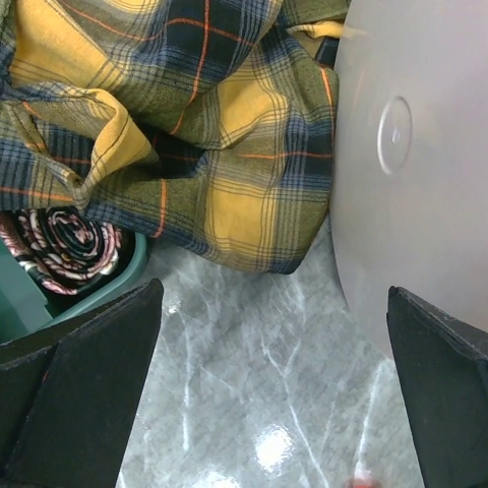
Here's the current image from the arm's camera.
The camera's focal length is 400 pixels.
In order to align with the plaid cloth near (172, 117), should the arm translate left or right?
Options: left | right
left
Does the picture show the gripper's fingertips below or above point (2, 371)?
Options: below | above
above
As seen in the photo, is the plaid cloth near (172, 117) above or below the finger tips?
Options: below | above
above
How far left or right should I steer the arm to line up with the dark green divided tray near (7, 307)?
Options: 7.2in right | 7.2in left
7.2in left
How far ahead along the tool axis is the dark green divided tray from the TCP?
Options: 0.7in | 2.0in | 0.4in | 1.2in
2.0in
